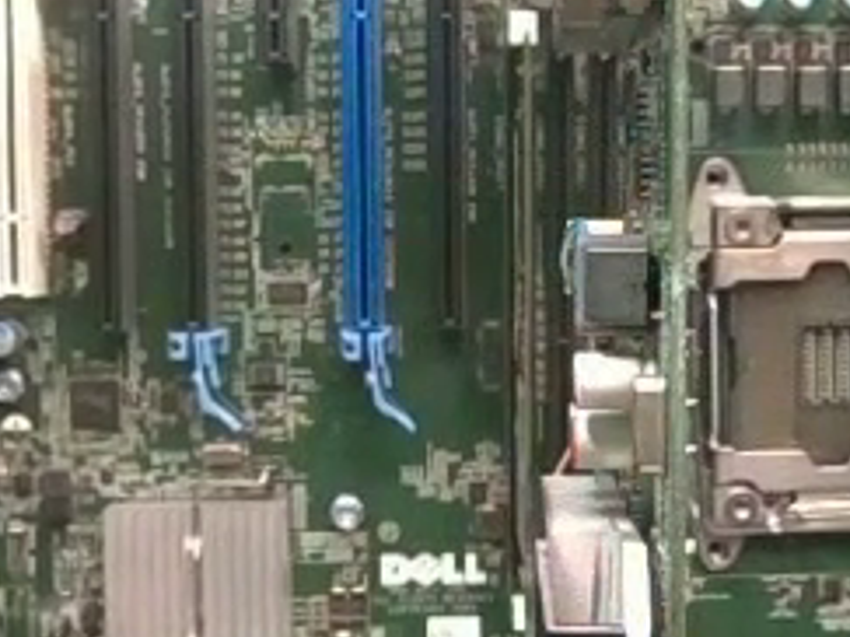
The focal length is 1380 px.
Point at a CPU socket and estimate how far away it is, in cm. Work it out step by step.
Position in the image: (837, 295)
Endpoints: (833, 199), (838, 531)
Size in the image = sqrt((838 - 833)^2 + (531 - 199)^2) = 332 px
Physical size ≈ 8.3 cm
Distance = focal length * physical size / size in the image = 1380 * 8.3 / 332 = 34.5 cm
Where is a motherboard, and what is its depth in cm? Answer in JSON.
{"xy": [264, 190], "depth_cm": 33.7}
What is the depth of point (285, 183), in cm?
33.8
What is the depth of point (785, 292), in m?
0.344
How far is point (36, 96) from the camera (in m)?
0.327
